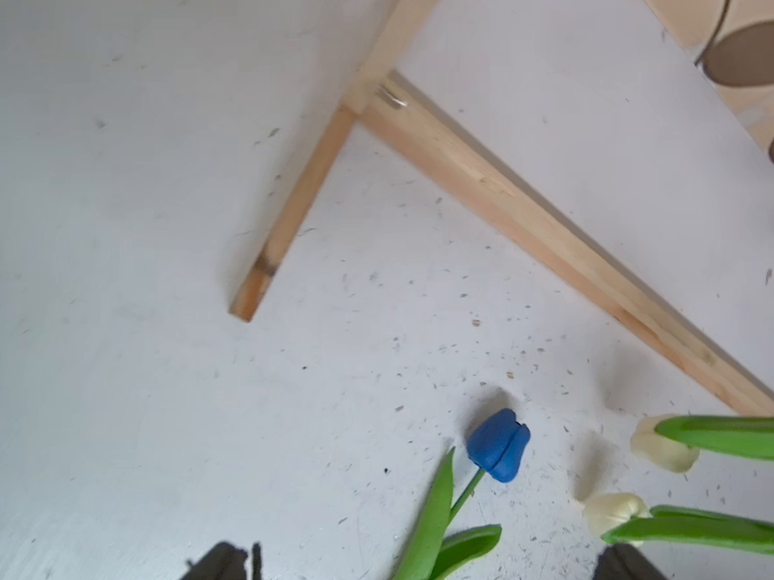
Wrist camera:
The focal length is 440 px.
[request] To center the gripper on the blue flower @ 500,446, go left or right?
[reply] My answer: right.
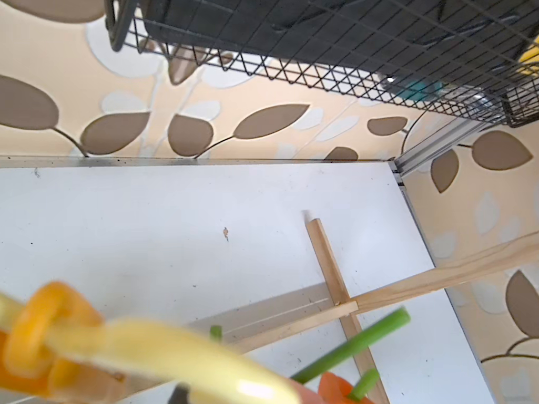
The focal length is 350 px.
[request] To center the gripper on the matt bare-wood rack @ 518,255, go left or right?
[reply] My answer: right.
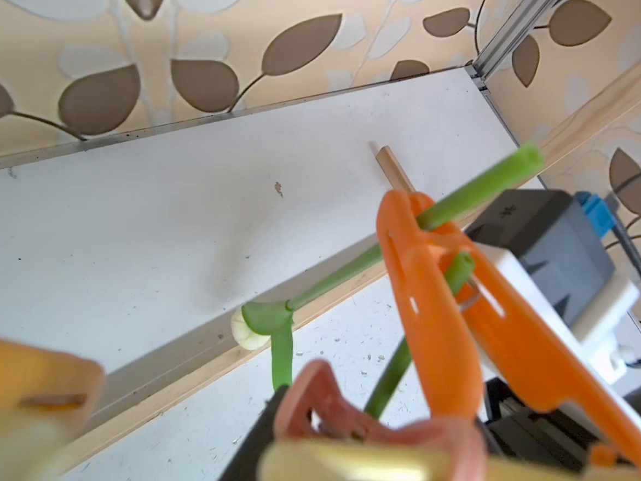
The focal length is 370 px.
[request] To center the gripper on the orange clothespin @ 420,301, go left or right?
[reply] My answer: right.
